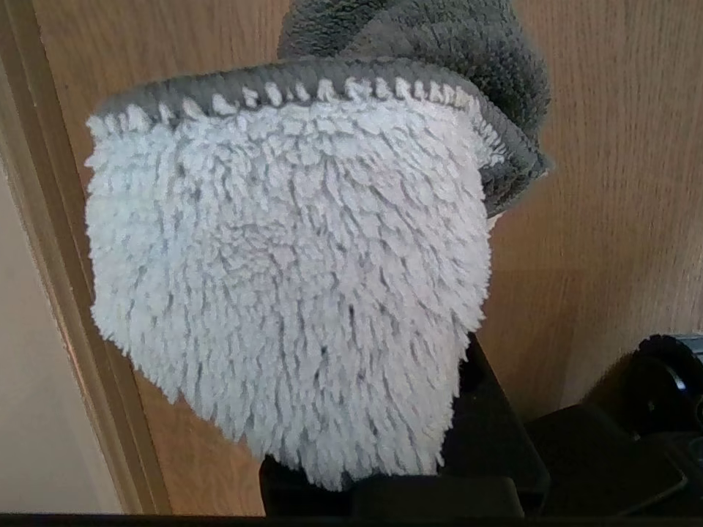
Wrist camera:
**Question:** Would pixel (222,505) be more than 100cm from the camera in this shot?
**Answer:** no

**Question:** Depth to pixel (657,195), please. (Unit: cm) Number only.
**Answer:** 45.0

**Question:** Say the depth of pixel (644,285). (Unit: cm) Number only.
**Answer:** 48.1

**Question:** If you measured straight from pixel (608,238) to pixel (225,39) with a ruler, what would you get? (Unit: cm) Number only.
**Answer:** 39.7

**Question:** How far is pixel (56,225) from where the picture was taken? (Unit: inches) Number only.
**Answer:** 17.5

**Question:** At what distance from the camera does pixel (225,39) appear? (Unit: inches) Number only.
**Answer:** 15.8

